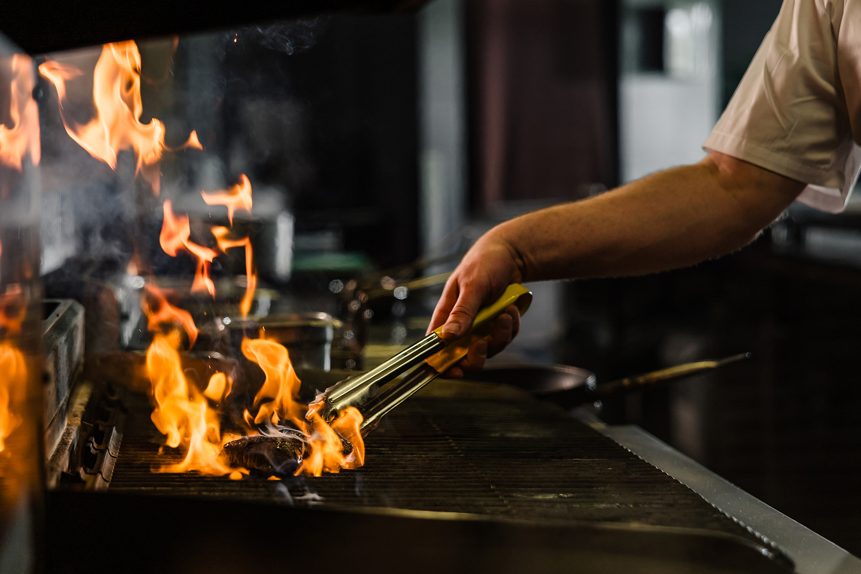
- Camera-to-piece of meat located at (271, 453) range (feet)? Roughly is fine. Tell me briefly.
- It's 3 feet away.
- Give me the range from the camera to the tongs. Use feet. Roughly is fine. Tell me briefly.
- Close to 4 feet.
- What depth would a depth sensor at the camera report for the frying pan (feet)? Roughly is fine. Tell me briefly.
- Depth: 5 feet.
